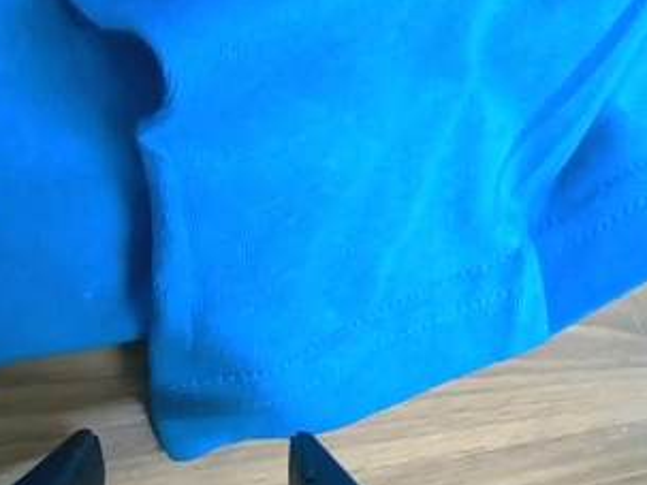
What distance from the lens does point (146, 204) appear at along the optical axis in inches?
5.33

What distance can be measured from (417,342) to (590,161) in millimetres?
55

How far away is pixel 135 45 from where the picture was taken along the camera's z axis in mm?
125

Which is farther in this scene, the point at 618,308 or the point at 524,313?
the point at 618,308

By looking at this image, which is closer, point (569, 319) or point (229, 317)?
point (229, 317)

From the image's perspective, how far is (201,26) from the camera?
12.0 centimetres

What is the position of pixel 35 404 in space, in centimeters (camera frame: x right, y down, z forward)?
(-5.1, 2.8, 14.0)

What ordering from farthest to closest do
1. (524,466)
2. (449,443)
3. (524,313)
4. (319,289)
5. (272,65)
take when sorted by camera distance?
(524,466)
(449,443)
(524,313)
(319,289)
(272,65)

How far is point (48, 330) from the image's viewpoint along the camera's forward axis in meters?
0.132

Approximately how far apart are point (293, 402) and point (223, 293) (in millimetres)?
30

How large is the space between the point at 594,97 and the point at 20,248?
0.117 metres

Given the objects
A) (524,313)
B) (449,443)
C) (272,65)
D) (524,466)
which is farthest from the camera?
(524,466)

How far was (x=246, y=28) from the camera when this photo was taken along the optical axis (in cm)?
12.4

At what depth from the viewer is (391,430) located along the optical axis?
0.647ft

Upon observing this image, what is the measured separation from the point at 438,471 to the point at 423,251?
0.074 meters

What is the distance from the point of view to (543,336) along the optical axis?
0.612 ft

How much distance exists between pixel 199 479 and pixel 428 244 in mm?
67

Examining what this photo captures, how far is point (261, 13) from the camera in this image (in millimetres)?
125

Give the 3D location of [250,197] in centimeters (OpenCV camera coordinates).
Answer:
(-1.2, -0.7, 13.7)

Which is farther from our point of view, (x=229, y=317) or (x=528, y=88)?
(x=528, y=88)

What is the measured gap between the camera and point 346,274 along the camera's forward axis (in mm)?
156

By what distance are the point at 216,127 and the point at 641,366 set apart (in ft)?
0.559

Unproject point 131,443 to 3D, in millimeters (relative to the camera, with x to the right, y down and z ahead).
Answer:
(-37, 39, 156)
